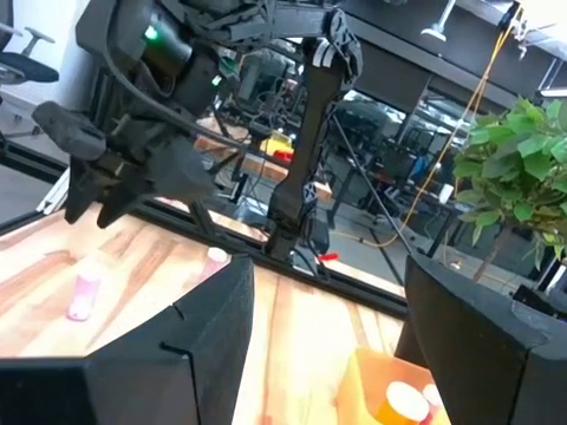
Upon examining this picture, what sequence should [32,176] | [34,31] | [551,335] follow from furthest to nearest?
[34,31] → [32,176] → [551,335]

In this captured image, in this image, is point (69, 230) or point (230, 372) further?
point (69, 230)

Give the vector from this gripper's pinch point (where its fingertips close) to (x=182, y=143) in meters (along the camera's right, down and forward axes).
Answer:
(-0.112, -0.083, 0.261)

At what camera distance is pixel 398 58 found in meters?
4.436

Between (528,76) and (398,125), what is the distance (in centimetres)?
158.5

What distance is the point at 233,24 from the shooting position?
1.129 feet

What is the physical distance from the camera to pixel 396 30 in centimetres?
439.7

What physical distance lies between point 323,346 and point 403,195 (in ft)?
14.250

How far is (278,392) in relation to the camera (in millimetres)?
435

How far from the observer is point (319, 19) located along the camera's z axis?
476mm

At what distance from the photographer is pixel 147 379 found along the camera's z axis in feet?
0.156

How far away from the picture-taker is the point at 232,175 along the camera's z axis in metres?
1.706

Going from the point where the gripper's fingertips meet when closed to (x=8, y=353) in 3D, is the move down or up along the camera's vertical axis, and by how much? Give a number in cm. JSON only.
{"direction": "down", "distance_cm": 10.7}

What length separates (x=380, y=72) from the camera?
14.759ft

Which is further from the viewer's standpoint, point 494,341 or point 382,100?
point 382,100

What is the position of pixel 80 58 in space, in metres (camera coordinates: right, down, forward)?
(-1.938, -1.478, 3.741)

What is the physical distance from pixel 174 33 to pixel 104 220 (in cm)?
21.0

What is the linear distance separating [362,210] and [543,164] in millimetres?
4628

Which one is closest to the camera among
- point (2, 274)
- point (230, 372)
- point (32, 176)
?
point (230, 372)

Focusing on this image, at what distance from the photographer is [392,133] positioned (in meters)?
4.536

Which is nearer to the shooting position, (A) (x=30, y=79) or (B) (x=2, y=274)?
(B) (x=2, y=274)

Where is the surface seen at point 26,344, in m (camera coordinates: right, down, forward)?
(-0.239, 0.123, 0.368)

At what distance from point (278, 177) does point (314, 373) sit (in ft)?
4.070

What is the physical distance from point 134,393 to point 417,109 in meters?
4.878

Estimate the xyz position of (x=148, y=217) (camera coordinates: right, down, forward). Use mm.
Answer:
(-245, 9, 713)

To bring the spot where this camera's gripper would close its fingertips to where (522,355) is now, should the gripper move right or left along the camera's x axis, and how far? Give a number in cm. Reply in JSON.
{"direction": "right", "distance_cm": 2.1}

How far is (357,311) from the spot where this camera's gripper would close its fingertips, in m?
0.636
